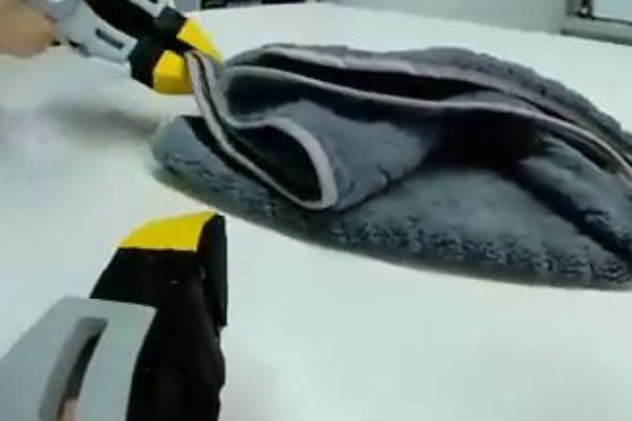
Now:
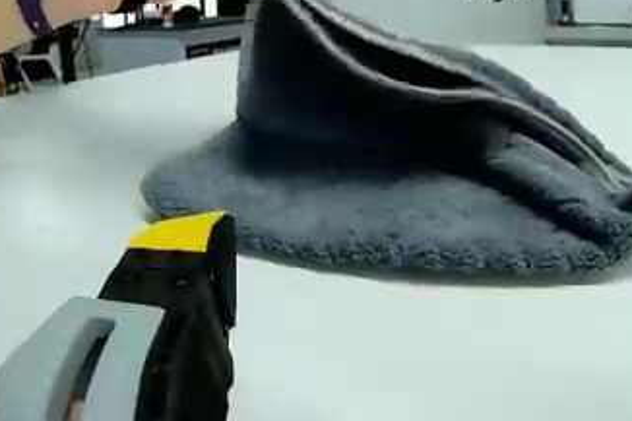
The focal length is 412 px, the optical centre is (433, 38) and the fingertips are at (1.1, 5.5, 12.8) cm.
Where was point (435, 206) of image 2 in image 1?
[459, 192]
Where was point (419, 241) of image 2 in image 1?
[442, 229]
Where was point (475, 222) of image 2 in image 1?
[500, 215]
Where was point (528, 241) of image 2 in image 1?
[552, 243]
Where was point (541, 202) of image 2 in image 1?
[565, 209]
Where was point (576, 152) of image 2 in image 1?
[603, 155]
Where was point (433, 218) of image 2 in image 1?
[456, 205]
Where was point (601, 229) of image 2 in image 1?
[623, 245]
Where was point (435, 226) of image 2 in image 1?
[458, 214]
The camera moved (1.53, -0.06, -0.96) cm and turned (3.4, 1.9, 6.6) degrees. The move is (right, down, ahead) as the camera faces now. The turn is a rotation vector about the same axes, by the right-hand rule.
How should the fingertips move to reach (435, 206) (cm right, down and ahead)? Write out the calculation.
Match in image 1: (459, 192)
Lens distortion: too large to triangulate
Depth ≈ 21.5 cm
Right of the camera ≈ 0.1 cm
Down from the camera ≈ 9.3 cm
Offset = (right, down, depth) − fingertips = (0.1, 9.3, 21.5) − (1.1, 5.5, 12.8) = (-1.0, 3.8, 8.7) cm
Between the fingers? no
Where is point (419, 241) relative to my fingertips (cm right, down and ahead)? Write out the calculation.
Match in image 1: (442, 229)
Lens distortion: too large to triangulate
Depth ≈ 18.3 cm
Right of the camera ≈ -0.7 cm
Down from the camera ≈ 9.9 cm
Offset = (right, down, depth) − fingertips = (-0.7, 9.9, 18.3) − (1.1, 5.5, 12.8) = (-1.8, 4.4, 5.5) cm
Between the fingers? no
